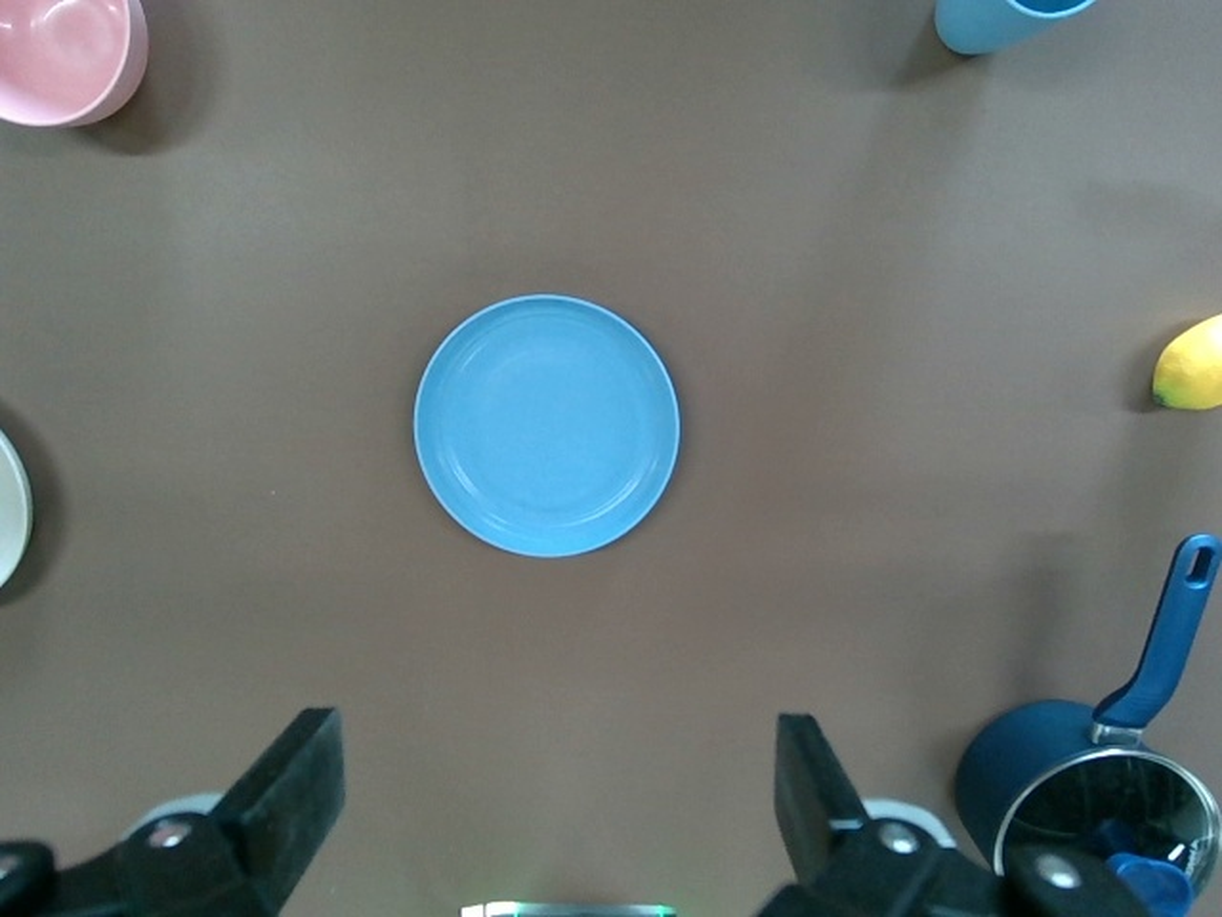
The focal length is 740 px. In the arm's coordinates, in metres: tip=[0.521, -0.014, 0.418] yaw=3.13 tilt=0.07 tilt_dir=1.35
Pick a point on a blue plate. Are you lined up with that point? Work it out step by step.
Blue plate: pixel (545, 400)
Spot straight below the gripper: (603, 442)
Error right in the image ≈ -0.044 m
Error up in the image ≈ 0.032 m
Image right, in the arm's axes = (cos(yaw), sin(yaw)) = (cos(3.13), sin(3.13)) = (-1.000, 0.012)
Image up, in the arm's axes = (-sin(yaw), cos(yaw)) = (-0.012, -1.000)
Move = error right · image right + error up · image up = -0.044 · (-1.000, 0.012) + 0.032 · (-0.012, -1.000) = (0.044, -0.033) m
New position = tip + move = (0.521, -0.014) + (0.044, -0.033) = (0.565, -0.047) m
Length of the move = √(0.044² + (-0.033)²) = 0.055 m
Lined up (within 0.02 m)? 0.055 ≥ 0.02, so no
